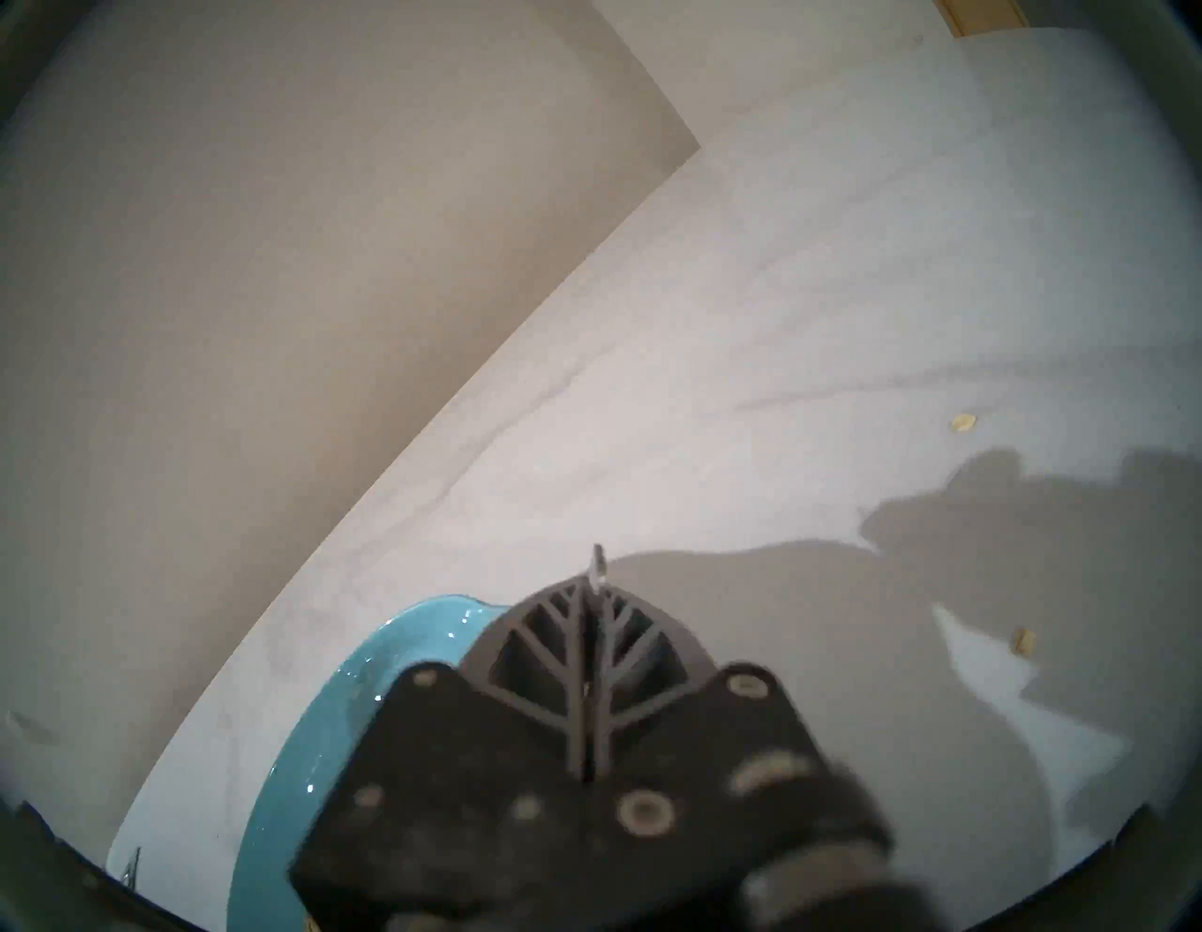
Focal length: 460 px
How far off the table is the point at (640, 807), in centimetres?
7.8 cm.
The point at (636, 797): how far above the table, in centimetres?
7.9 cm.
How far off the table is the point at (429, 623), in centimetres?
4.2 cm.
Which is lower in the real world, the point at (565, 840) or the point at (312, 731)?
The point at (312, 731).
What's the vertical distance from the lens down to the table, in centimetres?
13.0 cm.
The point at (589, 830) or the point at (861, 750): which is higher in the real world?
The point at (589, 830).
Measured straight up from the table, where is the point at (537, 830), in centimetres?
8.7 cm.
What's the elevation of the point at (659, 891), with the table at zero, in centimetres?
8.2 cm.
